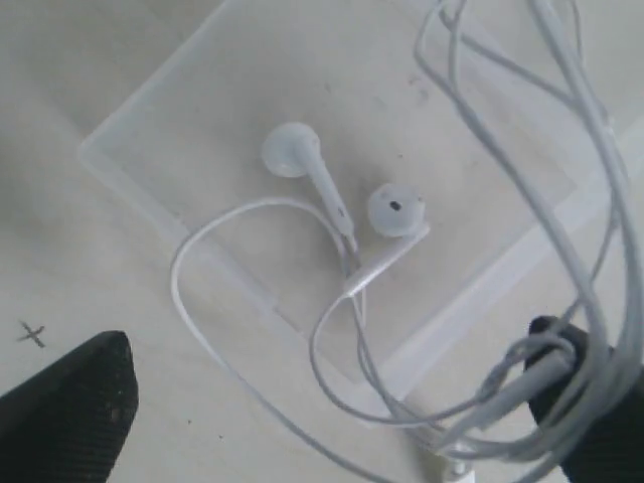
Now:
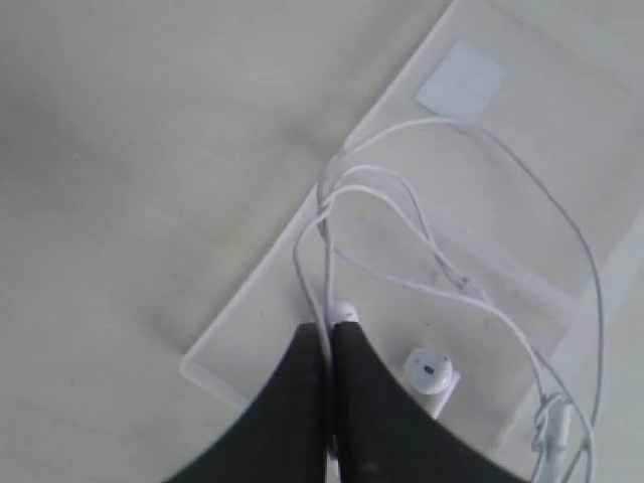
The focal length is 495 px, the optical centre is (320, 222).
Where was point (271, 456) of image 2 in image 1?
on the gripper
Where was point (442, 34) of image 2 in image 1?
out of view
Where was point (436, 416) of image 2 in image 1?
[392, 261]
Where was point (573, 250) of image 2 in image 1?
[614, 87]
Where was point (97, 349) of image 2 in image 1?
out of view
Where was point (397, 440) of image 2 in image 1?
on the gripper
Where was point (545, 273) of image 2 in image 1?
[570, 112]
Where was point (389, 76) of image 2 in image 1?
out of view
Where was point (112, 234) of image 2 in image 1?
out of view
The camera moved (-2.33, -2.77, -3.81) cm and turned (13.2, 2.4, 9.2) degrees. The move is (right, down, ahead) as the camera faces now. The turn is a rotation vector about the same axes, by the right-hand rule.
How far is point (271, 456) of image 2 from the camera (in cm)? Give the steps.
Match in image 1: it moves with the camera, so can't triangulate
Estimated depth ≈ 6.7 cm
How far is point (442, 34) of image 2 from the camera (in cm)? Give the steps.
Match in image 1: out of view, so can't triangulate
Estimated depth ≈ 20.3 cm
